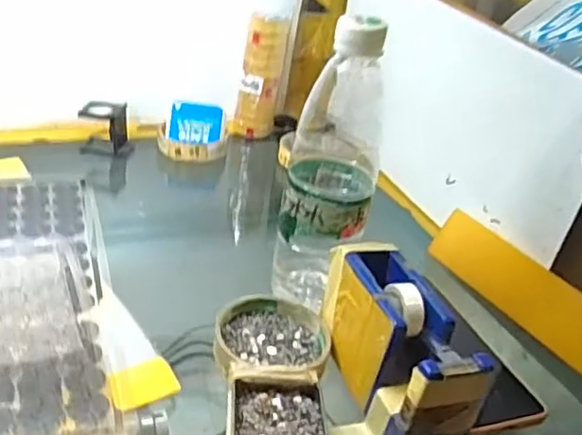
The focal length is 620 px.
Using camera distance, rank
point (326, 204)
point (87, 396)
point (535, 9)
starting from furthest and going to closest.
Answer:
point (535, 9)
point (326, 204)
point (87, 396)

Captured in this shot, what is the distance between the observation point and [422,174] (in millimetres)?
697

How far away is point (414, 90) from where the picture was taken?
27.55 inches

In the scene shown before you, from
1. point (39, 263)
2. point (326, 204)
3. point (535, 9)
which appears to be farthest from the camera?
point (535, 9)

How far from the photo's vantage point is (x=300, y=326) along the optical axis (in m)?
0.478

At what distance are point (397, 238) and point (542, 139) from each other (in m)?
0.204

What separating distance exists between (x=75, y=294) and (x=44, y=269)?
4.1 cm

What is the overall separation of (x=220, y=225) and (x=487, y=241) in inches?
16.44

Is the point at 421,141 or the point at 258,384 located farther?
the point at 421,141

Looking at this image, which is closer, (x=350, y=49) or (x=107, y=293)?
(x=350, y=49)

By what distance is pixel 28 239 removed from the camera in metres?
0.533

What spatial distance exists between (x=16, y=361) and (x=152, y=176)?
40.0 centimetres

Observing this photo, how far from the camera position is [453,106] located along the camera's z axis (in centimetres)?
64.5

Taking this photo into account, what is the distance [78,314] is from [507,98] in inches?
16.28

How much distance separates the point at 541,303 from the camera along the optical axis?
0.533 meters

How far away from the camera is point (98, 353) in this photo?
427 mm

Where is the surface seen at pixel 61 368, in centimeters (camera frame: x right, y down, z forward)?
(-15.6, 10.3, 40.9)

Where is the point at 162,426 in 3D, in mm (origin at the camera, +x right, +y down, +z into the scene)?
(-111, 180, 520)

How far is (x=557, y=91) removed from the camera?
1.712 ft

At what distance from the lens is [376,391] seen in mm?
403

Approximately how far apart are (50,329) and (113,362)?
0.189ft

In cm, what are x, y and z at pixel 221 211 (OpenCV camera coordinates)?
(-10.0, -0.8, 88.4)
